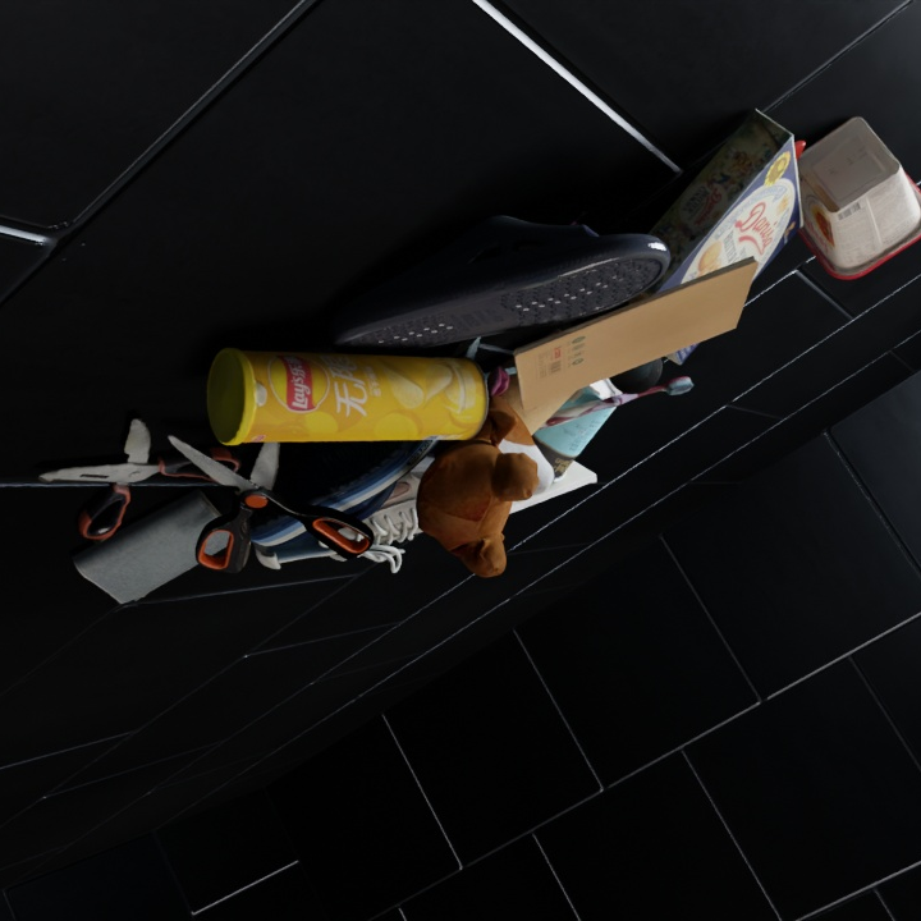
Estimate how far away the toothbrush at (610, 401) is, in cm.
124.9
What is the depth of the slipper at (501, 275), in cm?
89.4
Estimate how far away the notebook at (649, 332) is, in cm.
98.9
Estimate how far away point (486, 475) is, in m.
0.994
